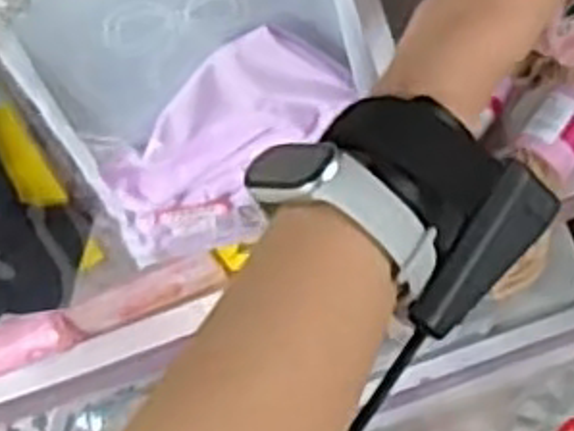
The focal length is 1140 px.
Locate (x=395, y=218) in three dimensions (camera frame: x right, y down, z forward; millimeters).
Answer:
(35, 1, 365)

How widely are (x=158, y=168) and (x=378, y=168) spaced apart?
218mm

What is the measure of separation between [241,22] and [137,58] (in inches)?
1.89

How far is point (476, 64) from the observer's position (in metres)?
0.376

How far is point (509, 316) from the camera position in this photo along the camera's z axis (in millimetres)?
1015

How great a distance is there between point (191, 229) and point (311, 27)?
15.1cm

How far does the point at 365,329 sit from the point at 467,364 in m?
0.679

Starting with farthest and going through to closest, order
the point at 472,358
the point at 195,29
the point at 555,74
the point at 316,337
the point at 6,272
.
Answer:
the point at 472,358, the point at 555,74, the point at 6,272, the point at 195,29, the point at 316,337

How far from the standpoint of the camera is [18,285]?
1.997ft

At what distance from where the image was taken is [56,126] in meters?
0.519

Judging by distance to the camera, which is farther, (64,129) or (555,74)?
(555,74)

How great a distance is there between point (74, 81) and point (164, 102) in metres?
0.043

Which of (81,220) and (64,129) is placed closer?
(64,129)

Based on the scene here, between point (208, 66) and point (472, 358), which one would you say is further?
point (472, 358)

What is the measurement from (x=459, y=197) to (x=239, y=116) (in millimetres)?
179

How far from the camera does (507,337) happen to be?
3.342ft

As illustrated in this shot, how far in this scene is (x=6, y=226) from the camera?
0.565m

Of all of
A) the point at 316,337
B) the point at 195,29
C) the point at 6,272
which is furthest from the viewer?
the point at 6,272

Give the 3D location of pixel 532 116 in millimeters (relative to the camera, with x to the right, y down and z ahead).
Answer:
(150, -60, 684)

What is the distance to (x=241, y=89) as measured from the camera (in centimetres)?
52.2

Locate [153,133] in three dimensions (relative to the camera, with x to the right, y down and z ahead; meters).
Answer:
(-0.062, -0.038, 0.541)

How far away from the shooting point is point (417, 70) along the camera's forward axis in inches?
14.81

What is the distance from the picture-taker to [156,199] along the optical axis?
1.894 ft
